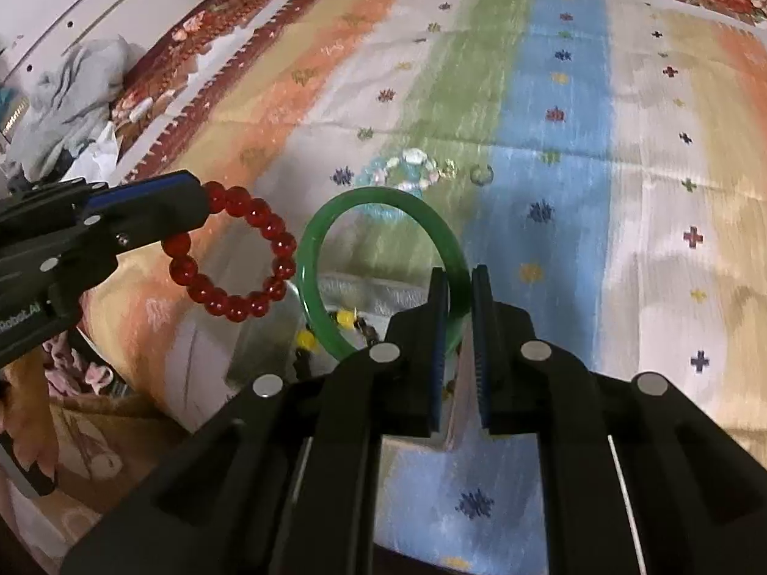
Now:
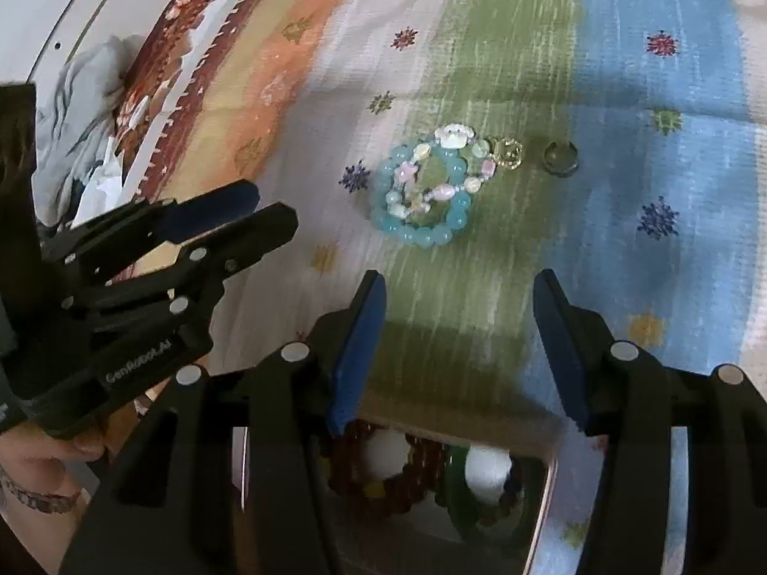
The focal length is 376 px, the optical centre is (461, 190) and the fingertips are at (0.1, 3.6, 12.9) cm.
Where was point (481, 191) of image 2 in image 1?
[428, 189]
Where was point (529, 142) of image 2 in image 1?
[462, 164]
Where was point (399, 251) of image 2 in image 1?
[369, 223]
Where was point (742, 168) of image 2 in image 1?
[601, 185]
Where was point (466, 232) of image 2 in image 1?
[416, 213]
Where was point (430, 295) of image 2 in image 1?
[389, 249]
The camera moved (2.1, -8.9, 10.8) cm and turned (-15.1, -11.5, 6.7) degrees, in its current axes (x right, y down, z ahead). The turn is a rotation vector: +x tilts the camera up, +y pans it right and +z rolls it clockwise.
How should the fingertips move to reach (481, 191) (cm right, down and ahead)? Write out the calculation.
Same point in image 1: (428, 189)
Lens distortion: small
With the camera's turn undone = (428, 189) rotated by (15.1, 11.5, -6.7) degrees = (498, 87)
Parallax in y = 87 − 191 = -104 px
Pixels from centre = 87 − 190 = -103 px
Depth = (focal length × move down − pixels from centre × move ahead) ÷ parallax = (376 × (-8.9) − (-103) × 10.8) ÷ (-104) = (-3346.4 − (-1112.4)) ÷ (-104) = -2234 ÷ (-104) = 21.5 cm
Right of the camera = (x − centre x) × depth ÷ focal length = (481 − 461) × 21.5 ÷ 376 = 1.1 cm
Down from the camera = (y − centre y) × depth ÷ focal length = (191 − 190) × 21.5 ÷ 376 = 0.1 cm
Offset = (right, down, depth) − fingertips = (1.1, 0.1, 21.5) − (0.1, 3.6, 12.9) = (1.0, -3.5, 8.6) cm
Between the fingers? no
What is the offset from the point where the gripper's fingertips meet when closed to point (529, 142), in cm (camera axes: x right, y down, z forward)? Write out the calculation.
Same point in image 1: (462, 164)
Lens distortion: small
With the camera's turn undone = (462, 164) rotated by (15.1, 11.5, -6.7) degrees = (532, 54)
Parallax in y = 54 − 142 = -88 px
Pixels from centre = 54 − 190 = -136 px
Depth = (focal length × move down − pixels from centre × move ahead) ÷ parallax = (376 × (-8.9) − (-136) × 10.8) ÷ (-88) = (-3346.4 − (-1468.8)) ÷ (-88) = -1877.6 ÷ (-88) = 21.3 cm
Right of the camera = (x − centre x) × depth ÷ focal length = (529 − 461) × 21.3 ÷ 376 = 3.9 cm
Down from the camera = (y − centre y) × depth ÷ focal length = (142 − 190) × 21.3 ÷ 376 = -2.7 cm
Offset = (right, down, depth) − fingertips = (3.9, -2.7, 21.3) − (0.1, 3.6, 12.9) = (3.8, -6.3, 8.4) cm
Between the fingers? no
